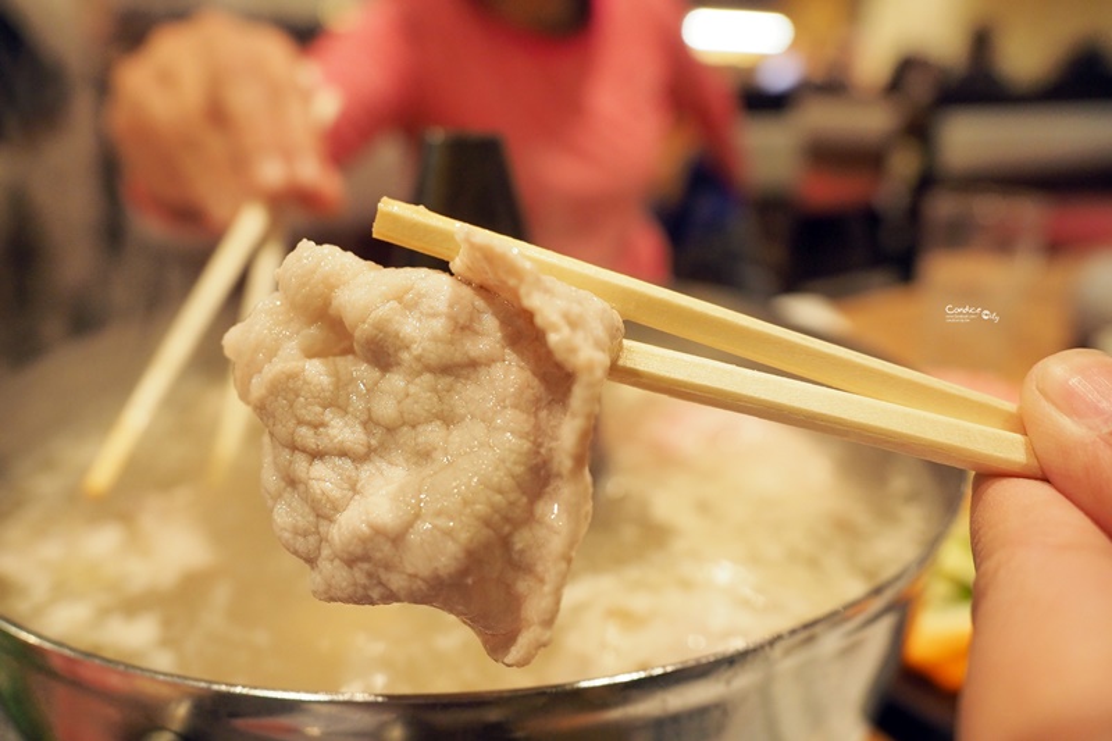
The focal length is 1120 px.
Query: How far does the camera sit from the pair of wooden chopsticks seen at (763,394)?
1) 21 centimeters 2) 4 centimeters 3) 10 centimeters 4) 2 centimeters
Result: 1)
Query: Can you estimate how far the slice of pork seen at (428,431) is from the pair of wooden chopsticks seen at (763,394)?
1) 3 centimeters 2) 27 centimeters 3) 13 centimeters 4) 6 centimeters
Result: 4)
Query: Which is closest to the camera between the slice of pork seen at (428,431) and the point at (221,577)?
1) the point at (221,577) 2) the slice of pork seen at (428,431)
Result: 2)
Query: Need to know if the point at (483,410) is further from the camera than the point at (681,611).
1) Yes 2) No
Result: 2)
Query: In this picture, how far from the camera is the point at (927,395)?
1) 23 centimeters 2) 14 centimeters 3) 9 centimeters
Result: 1)
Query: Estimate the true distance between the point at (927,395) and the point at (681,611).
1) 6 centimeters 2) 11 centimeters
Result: 2)
